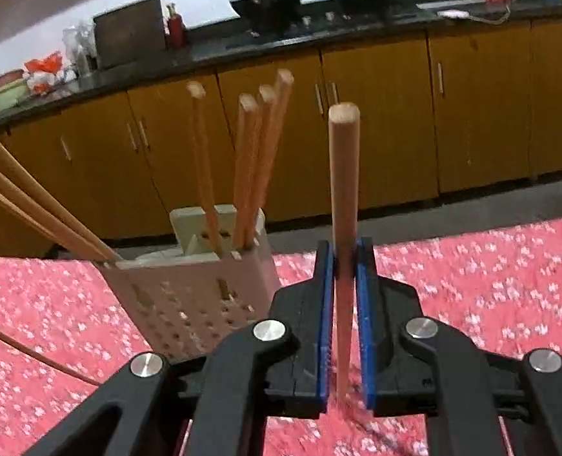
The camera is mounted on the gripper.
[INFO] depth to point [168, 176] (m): 1.57
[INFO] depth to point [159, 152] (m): 1.51
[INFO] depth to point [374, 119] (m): 1.35
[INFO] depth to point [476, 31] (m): 1.12
